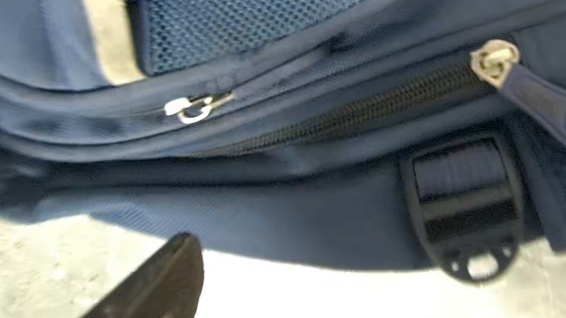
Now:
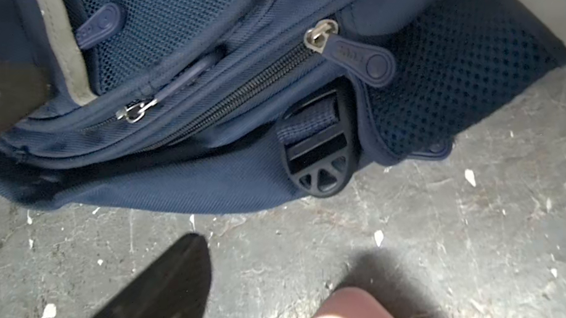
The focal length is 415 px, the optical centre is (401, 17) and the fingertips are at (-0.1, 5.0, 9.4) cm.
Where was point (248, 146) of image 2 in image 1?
[351, 184]
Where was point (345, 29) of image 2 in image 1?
[528, 61]
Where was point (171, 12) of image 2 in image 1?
out of view
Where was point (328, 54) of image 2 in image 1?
[509, 90]
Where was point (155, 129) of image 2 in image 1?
[212, 131]
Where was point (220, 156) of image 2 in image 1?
[307, 189]
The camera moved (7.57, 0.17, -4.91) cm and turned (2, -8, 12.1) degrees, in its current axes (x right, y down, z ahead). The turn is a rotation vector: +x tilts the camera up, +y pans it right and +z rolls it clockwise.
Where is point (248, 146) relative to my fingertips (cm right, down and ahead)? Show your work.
Same point in image 1: (351, 184)
Lens distortion: small
Without the rotation = (351, 184) rotated by (-2, 8, -12.1) degrees = (447, 202)
Disparity in x = 447 - 248 = 199 px
Pixels from centre = 447 - 401 = 46 px
Depth = (focal length · move right - pixels from centre · move ahead) / disparity = (415 · 7.57 - 46 · (-4.91)) / 199 = (3141.55 - (-225.86)) / 199 = 3367.41 / 199 = 16.9 cm
Right of the camera ≈ -6.2 cm
Down from the camera ≈ 4.9 cm
From the fingertips = (right, down, depth) - fingertips = (-6.2, 4.9, 16.9) - (-0.1, 5.0, 9.4) = (-6.1, -0.1, 7.5) cm
If I closed now, would that point be between the fingertips? no
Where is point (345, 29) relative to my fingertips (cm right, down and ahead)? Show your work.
Same point in image 1: (528, 61)
Lens distortion: small
Without the rotation = (528, 61) rotated by (-2, 8, -12.1) degrees = (603, 43)
Disparity in x = 603 - 345 = 258 px
Pixels from centre = 603 - 401 = 202 px
Depth = (focal length · move right - pixels from centre · move ahead) / disparity = (415 · 7.57 - 202 · (-4.91)) / 258 = (3141.55 - (-991.82)) / 258 = 4133.37 / 258 = 16.0 cm
Right of the camera = (x - centre x) · depth / focal length = (345 - 401) · 16.0 / 415 = -2.2 cm
Down from the camera = (y - centre y) · depth / focal length = (29 - 17) · 16.0 / 415 = 0.5 cm
From the fingertips = (right, down, depth) - fingertips = (-2.2, 0.5, 16.0) - (-0.1, 5.0, 9.4) = (-2.1, -4.5, 6.6) cm
If I closed now, would that point be between the fingertips? no
